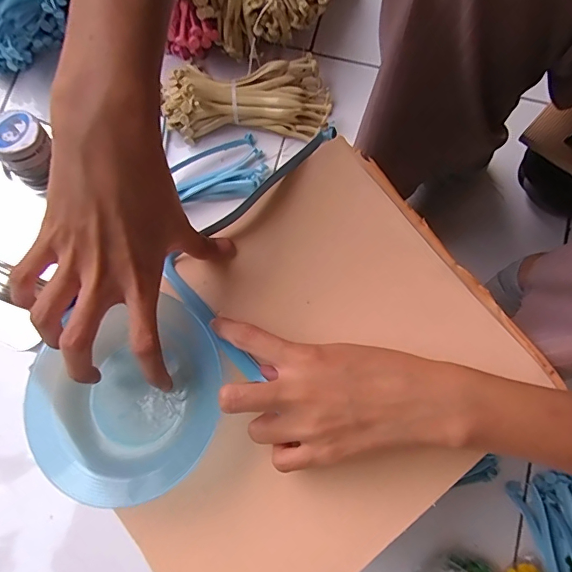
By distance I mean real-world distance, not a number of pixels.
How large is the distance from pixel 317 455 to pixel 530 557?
0.39 meters

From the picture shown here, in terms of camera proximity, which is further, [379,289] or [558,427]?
[379,289]

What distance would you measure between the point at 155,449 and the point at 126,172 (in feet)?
0.53

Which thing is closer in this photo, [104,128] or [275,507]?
[104,128]

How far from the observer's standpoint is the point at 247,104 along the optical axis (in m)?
0.58

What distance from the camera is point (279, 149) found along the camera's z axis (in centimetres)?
61.0

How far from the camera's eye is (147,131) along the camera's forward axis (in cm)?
21.9

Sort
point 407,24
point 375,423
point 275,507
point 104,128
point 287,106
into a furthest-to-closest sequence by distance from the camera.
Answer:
1. point 287,106
2. point 407,24
3. point 275,507
4. point 375,423
5. point 104,128

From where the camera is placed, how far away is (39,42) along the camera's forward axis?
2.026ft

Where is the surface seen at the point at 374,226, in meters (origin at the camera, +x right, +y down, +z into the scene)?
(0.065, -0.042, 0.313)

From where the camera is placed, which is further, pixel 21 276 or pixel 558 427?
pixel 21 276

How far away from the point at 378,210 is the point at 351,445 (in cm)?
16.9

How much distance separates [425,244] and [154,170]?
0.613 ft

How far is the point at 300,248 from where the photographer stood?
0.31 meters

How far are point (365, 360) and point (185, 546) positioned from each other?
0.535 feet

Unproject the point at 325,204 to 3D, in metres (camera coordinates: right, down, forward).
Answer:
(0.029, -0.058, 0.316)

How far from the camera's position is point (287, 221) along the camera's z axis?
0.31 metres

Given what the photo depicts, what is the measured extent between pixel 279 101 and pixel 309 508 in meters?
0.50

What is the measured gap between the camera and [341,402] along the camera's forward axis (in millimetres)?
233

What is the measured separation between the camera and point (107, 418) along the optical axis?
27.5cm

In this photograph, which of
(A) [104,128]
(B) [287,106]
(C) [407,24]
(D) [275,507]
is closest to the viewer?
(A) [104,128]

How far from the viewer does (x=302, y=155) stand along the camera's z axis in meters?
0.33

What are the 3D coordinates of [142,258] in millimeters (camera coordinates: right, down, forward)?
(-80, -14, 241)
